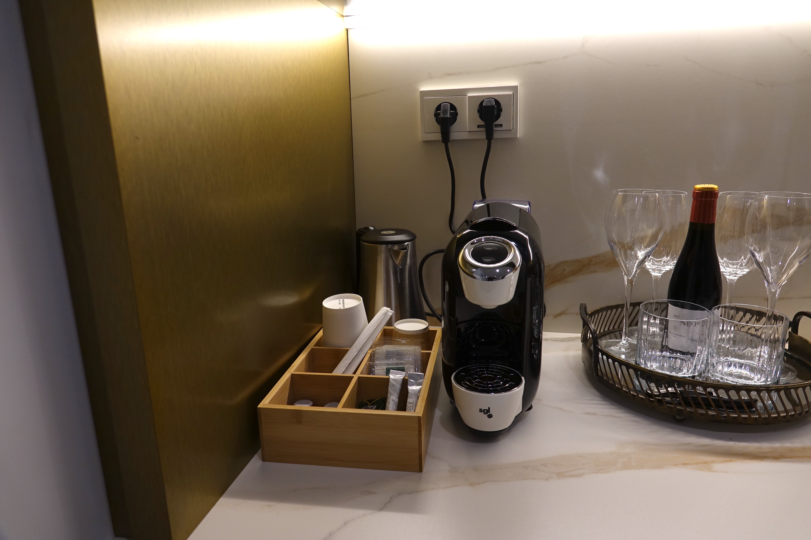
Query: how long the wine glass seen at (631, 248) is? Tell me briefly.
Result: Somewhere around 9.3 inches.
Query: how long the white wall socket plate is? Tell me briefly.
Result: Somewhere around 6.2 inches.
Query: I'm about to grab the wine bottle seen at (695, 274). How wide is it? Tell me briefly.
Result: Probably around 2.5 inches.
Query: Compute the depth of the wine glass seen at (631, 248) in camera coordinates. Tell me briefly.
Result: About 37.2 inches.
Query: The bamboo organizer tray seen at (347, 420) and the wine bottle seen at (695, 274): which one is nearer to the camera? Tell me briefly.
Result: Closer: the bamboo organizer tray
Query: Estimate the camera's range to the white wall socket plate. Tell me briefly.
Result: 42.0 inches, roughly.
